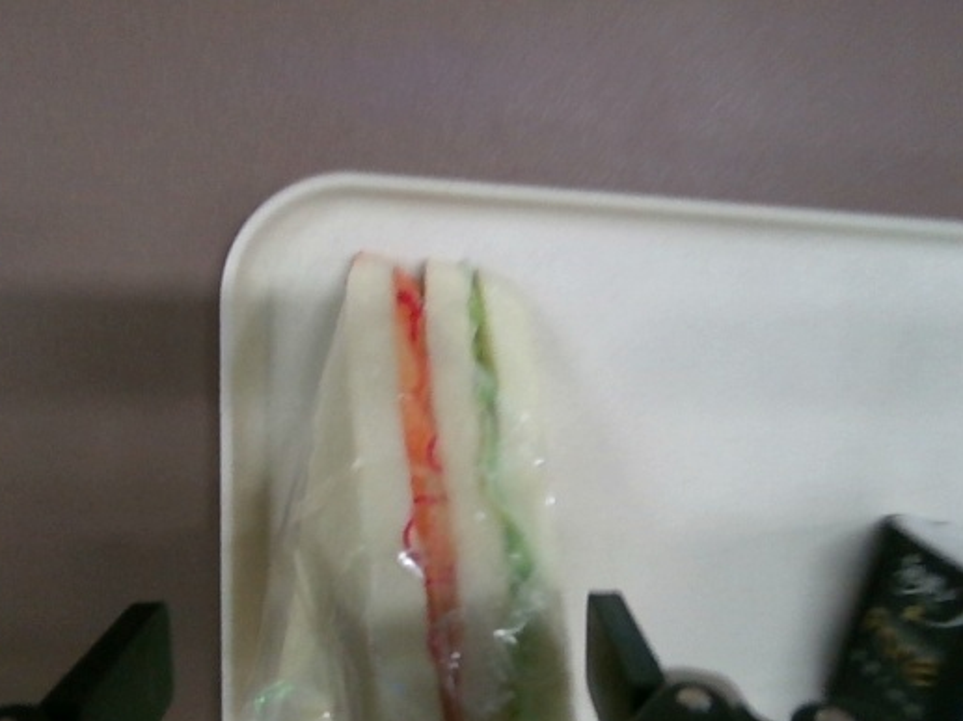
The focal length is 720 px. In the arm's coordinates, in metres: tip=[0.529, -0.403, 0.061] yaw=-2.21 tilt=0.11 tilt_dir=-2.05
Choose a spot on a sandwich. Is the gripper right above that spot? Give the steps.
Sandwich: pixel (444, 522)
Spot straight below the gripper: (430, 596)
Error right in the picture: about 0.003 m
Error up in the picture: about 0.017 m
Picture right, in the arm's axes = (cos(yaw), sin(yaw)) = (cos(-2.21), sin(-2.21)) = (-0.597, -0.803)
Picture up, in the arm's axes = (-sin(yaw), cos(yaw)) = (0.803, -0.597)
Move = error right * picture right + error up * picture up = 0.003 * (-0.597, -0.803) + 0.017 * (0.803, -0.597) = (0.012, -0.013) m
New position = tip + move = (0.529, -0.403) + (0.012, -0.013) = (0.541, -0.416) m
Distance to move = sqrt(0.012^2 + (-0.013)^2) = 0.018 m
Lined up (within 0.02 m)? 0.018 < 0.02, so yes
